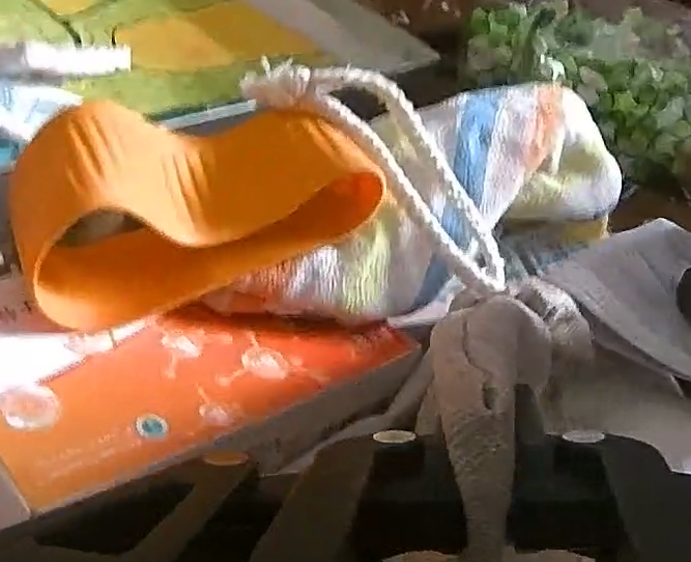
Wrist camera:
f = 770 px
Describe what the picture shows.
A dark gripper holds greyish fabric with a white cord in front of a sunlit clutter that includes an orange stretchy band, a multicoloured striped cloth, an orange-red printed item and some green leaves.

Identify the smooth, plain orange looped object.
It is a wide elastic band, like a loop used for exercise.

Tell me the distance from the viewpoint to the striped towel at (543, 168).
approx. 260 millimetres

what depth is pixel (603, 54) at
approx. 364 millimetres

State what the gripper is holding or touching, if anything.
The gripper is holding a bunched-up piece of greyish fabric with a white cord coming out of it.

